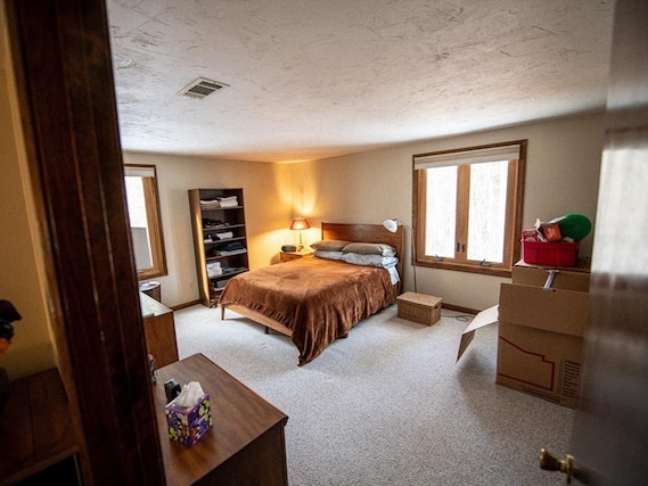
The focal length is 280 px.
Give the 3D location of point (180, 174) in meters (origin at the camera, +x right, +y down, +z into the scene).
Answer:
(-2.12, -1.01, 4.07)

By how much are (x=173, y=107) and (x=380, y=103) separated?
1509 mm

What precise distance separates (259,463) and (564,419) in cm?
210

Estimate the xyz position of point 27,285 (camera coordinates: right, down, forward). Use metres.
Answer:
(-1.14, 0.16, 1.03)

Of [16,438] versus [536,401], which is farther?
[536,401]

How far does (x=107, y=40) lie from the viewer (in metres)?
0.51

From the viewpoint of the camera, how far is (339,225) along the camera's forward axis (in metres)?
4.81

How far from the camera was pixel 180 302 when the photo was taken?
4.23 meters

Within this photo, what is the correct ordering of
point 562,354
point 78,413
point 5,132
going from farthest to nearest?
point 562,354, point 5,132, point 78,413

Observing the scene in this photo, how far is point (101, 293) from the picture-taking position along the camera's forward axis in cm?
53

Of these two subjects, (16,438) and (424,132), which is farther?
(424,132)

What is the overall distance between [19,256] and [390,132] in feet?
10.1

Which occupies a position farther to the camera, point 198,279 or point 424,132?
point 198,279

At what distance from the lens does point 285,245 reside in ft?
18.1

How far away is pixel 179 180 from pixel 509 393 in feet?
14.8

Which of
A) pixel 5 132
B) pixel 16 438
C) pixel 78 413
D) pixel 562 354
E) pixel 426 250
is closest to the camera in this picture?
pixel 78 413

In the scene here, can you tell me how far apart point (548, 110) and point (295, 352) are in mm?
3243

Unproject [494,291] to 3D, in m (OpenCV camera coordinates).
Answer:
(2.04, 0.59, 3.52)

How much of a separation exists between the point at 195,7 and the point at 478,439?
2.66 meters

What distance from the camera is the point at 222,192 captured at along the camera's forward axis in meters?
4.65

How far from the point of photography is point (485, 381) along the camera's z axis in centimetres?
240

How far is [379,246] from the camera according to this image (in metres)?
4.02

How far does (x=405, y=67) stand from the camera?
156 cm
